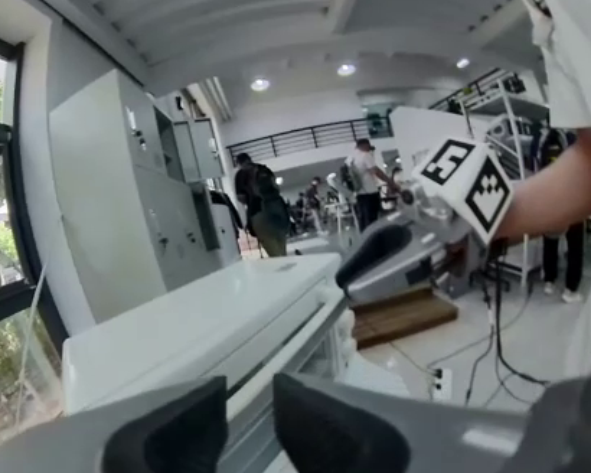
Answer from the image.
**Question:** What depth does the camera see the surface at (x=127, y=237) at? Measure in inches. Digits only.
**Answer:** 25.2

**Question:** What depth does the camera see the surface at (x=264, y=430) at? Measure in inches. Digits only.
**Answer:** 8.8

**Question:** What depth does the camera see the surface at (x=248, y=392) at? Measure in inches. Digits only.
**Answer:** 5.0

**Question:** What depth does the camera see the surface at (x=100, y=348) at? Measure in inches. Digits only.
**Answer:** 6.4

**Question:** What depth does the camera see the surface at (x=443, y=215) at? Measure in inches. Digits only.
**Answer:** 7.7

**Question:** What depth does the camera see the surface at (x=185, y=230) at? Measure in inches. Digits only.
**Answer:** 39.1

